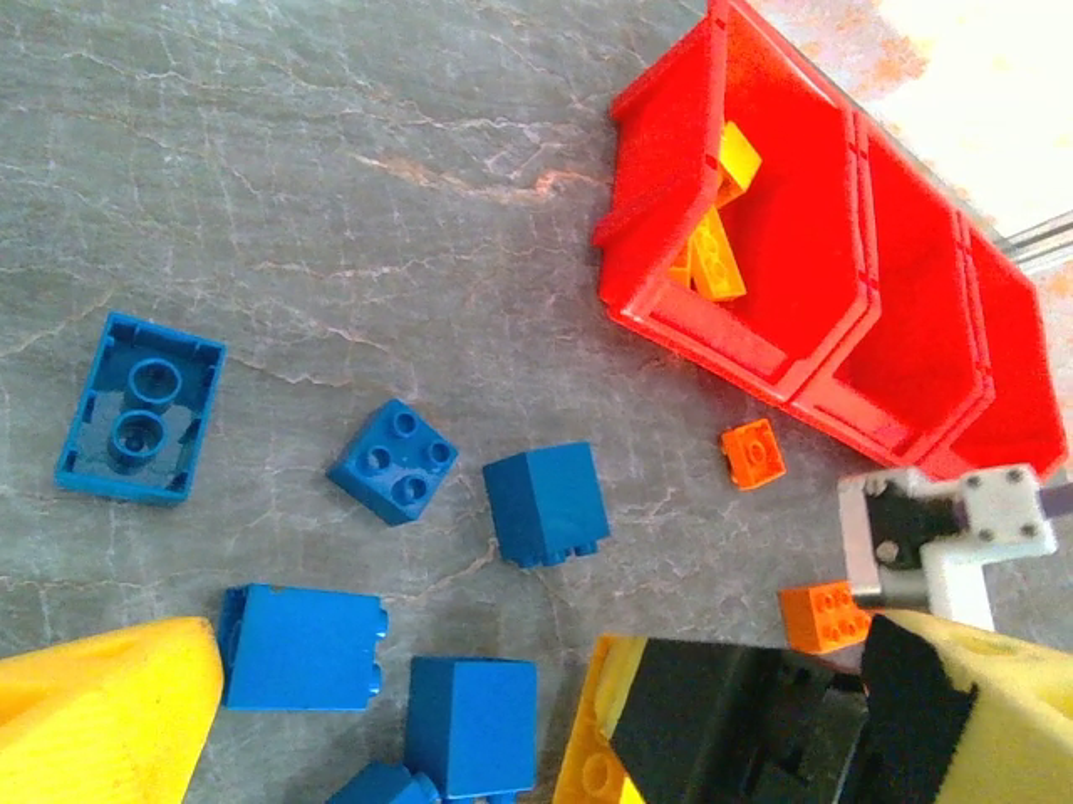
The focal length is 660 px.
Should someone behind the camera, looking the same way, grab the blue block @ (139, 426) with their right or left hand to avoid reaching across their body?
Left
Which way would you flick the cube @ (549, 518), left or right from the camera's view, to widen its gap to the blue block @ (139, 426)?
Right
